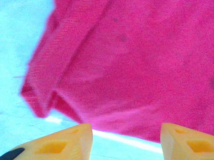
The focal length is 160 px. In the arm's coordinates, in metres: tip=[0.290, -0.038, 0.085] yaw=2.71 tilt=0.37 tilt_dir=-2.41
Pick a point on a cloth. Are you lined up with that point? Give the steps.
Cloth: at (159, 56)
Spot straight below the gripper: (115, 100)
Gap right in the image: about 0.045 m
Gap up in the image: about 0.043 m
Image right, in the arm's axes = (cos(yaw), sin(yaw)) = (cos(2.71), sin(2.71)) = (-0.908, 0.418)
Image up, in the arm's axes = (-sin(yaw), cos(yaw)) = (-0.418, -0.908)
Move = gap right * image right + gap up * image up = 0.045 * (-0.908, 0.418) + 0.043 * (-0.418, -0.908) = (-0.059, -0.020) m
Target = tip + move = (0.290, -0.038) + (-0.059, -0.020) = (0.231, -0.058) m
Distance to move = sqrt((-0.059)^2 + (-0.020)^2) = 0.062 m
Lined up (within 0.02 m)? 0.062 >= 0.02, so no
